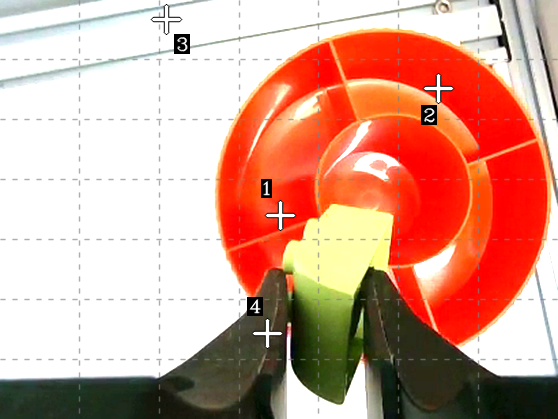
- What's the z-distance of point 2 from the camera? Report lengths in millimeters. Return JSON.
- {"value_mm": 259}
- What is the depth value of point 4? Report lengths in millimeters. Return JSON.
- {"value_mm": 96}
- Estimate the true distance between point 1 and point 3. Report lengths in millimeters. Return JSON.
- {"value_mm": 171}
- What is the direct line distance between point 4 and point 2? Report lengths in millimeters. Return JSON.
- {"value_mm": 200}
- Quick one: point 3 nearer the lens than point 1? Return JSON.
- {"value": false}
